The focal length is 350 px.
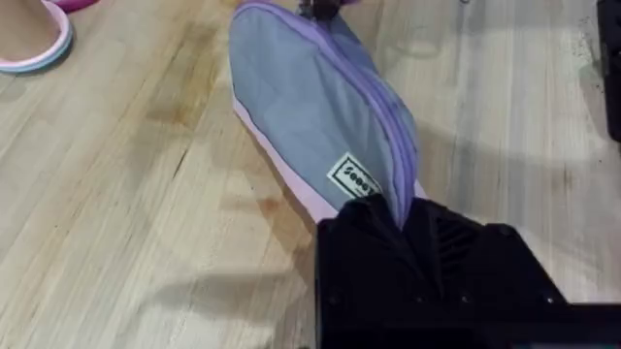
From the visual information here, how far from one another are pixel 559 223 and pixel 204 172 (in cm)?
31.0

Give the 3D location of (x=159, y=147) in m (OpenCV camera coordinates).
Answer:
(-0.127, -0.026, 0.304)

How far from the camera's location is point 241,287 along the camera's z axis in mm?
267

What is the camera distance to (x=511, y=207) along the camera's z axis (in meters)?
0.31

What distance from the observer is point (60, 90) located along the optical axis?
12.51 inches

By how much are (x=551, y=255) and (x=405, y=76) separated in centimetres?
20.7

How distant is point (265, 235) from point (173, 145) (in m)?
0.11

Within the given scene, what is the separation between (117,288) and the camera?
0.26 m

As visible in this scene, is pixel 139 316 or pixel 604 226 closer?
pixel 139 316

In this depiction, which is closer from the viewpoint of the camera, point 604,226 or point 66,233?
point 66,233

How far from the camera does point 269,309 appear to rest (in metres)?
0.26

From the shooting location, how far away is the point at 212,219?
284 mm

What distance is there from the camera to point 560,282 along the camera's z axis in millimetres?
288

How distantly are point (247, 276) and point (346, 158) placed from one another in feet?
0.41

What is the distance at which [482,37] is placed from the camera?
38.4 centimetres

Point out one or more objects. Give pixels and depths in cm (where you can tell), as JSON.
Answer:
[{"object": "fabric", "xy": [310, 107]}, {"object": "pink-rimmed cup", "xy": [34, 44], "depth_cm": 30.5}]

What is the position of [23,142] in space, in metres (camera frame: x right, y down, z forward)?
(-0.238, -0.030, 0.296)

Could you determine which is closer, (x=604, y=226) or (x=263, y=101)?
(x=263, y=101)
